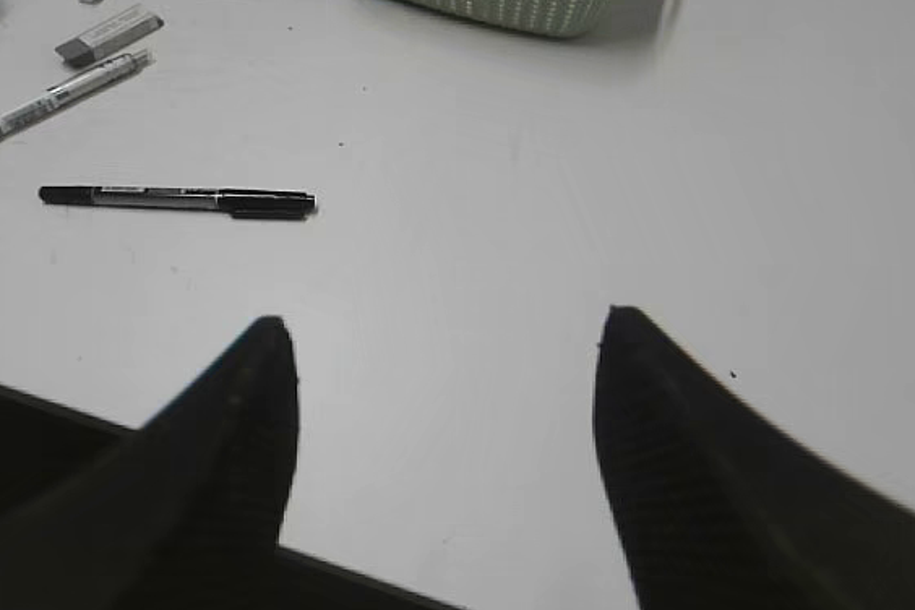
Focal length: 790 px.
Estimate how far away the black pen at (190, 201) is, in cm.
39.5
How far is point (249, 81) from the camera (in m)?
0.468
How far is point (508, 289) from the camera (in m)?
0.393
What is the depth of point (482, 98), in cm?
47.3
